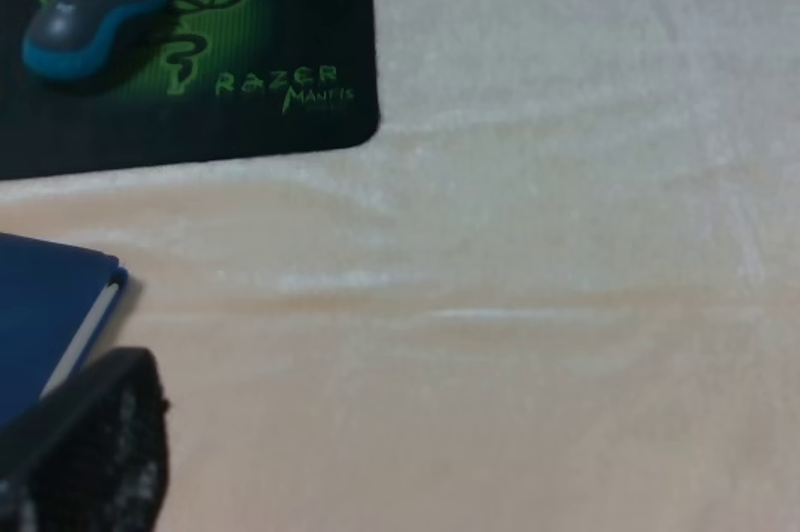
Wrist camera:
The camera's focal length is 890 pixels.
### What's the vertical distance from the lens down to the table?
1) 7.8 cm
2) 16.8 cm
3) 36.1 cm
3

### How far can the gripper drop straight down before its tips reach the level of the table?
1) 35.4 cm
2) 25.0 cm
2

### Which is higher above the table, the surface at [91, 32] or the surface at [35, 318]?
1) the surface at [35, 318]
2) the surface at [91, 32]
2

